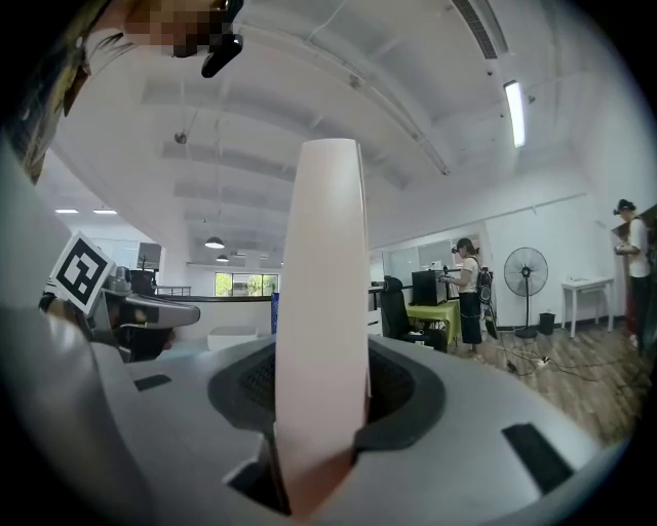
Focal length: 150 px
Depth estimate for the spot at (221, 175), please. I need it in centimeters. Approx. 301.3 centimeters.
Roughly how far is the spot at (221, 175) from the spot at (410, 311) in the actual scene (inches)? Approx. 182.6 inches.
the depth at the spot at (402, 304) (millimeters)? Approx. 1620 millimeters.
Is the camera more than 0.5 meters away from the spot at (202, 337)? Yes.
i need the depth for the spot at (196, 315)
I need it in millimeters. Approx. 184 millimeters.
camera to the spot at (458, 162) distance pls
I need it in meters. Approx. 2.324 meters.
